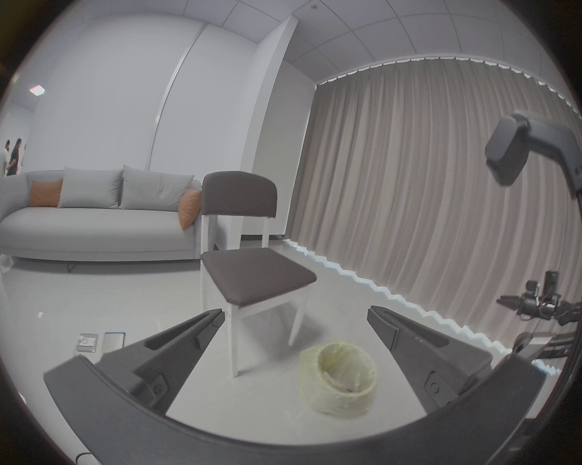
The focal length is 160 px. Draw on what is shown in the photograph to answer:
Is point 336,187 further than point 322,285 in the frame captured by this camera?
Yes

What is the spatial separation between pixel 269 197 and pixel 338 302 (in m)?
0.98

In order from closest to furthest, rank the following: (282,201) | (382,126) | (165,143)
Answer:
(165,143), (382,126), (282,201)

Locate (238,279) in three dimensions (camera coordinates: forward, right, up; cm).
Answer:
(47.3, -17.0, -14.5)

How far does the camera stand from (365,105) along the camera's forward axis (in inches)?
61.70

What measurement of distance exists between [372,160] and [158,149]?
2362 mm

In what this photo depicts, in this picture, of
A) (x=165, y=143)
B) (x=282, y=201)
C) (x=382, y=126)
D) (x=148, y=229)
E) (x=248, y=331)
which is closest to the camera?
(x=248, y=331)

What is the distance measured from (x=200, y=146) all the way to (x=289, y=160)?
4.371ft

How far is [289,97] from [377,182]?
1.87 meters

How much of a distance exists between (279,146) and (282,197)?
77.3cm

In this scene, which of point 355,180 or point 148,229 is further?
point 355,180

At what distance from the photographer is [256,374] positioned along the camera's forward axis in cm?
52.5

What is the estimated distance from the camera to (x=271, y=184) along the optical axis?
0.79 metres

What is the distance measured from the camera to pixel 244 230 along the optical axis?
2.19 metres

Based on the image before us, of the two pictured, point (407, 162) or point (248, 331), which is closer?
point (248, 331)

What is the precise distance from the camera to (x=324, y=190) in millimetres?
2080

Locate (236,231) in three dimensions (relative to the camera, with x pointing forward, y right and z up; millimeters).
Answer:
(1385, -498, 20)

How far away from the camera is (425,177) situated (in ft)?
3.80

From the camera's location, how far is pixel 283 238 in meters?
2.73

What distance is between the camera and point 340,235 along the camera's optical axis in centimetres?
192.2

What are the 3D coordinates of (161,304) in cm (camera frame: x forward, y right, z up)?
(72.6, -78.6, -42.8)

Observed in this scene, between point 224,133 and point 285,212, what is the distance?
147.7 centimetres

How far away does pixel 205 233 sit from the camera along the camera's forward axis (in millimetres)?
643
